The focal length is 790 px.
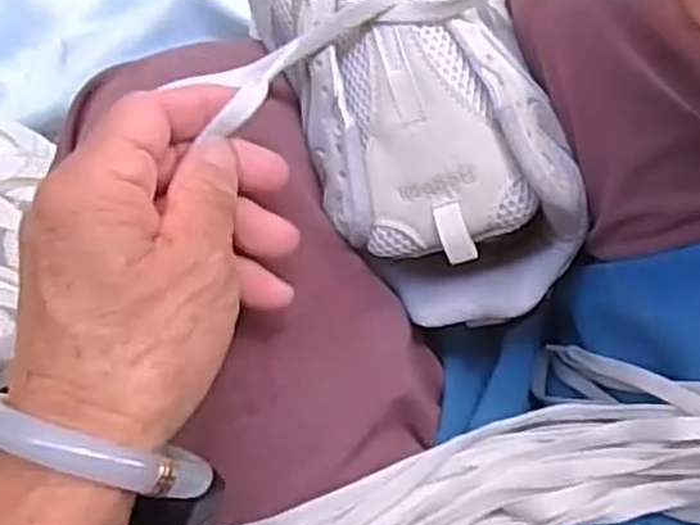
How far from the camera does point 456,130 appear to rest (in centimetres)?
28.5

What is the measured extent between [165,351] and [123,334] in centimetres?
1.2

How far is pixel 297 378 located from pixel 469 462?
7.6 centimetres

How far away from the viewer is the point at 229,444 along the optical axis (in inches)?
12.53

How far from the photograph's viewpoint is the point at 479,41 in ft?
0.946

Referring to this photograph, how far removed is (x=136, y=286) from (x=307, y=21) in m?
0.137

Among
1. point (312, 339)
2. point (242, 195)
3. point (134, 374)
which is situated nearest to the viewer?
point (134, 374)

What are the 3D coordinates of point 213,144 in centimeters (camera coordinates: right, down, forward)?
(-4.5, -4.1, 27.3)

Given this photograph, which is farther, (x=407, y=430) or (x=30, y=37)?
(x=30, y=37)

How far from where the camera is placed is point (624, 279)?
317mm

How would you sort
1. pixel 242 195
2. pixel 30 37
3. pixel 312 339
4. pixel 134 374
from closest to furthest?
pixel 134 374 → pixel 242 195 → pixel 312 339 → pixel 30 37

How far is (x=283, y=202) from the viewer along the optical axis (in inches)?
12.22

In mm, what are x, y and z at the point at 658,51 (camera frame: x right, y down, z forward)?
(117, -80, 283)

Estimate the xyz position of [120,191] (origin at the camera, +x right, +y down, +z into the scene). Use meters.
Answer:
(-0.064, -0.021, 0.233)

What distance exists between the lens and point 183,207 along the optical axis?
25.1 centimetres

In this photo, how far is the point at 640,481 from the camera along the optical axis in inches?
11.76

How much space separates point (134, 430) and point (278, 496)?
4.67 inches

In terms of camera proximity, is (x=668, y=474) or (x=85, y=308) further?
(x=668, y=474)

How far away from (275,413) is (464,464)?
77 millimetres

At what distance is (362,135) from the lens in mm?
299

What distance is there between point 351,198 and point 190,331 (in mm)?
98

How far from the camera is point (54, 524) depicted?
0.216 m
